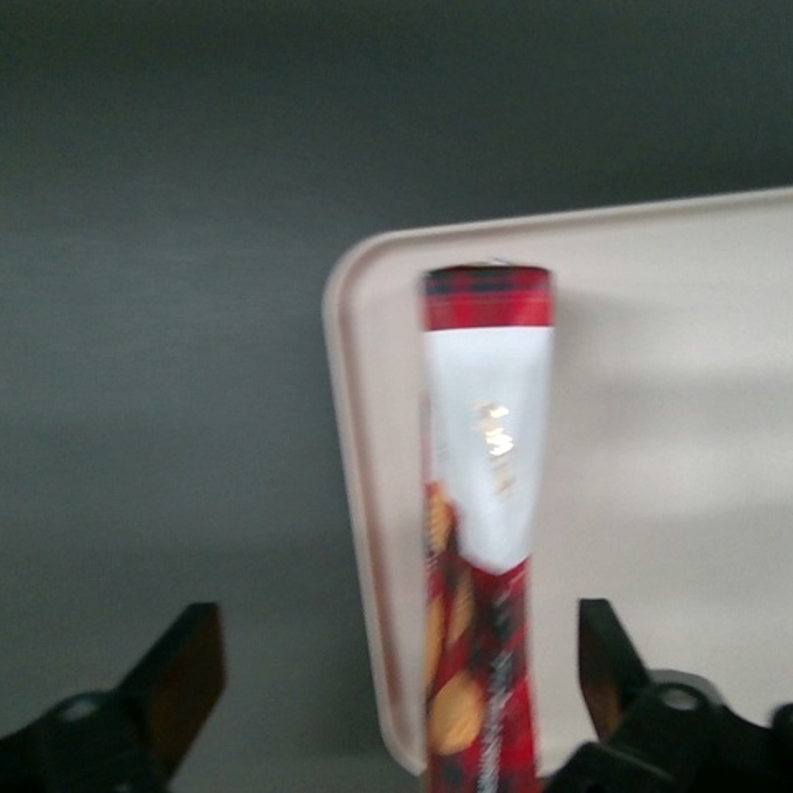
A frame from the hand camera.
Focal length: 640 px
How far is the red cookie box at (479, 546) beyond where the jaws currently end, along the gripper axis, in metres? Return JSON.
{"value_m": 0.031}

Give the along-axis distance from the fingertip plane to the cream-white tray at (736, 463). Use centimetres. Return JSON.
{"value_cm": 14.6}

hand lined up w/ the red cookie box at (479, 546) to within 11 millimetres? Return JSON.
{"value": false}

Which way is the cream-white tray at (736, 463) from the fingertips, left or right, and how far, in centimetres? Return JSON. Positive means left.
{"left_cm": -15.5}

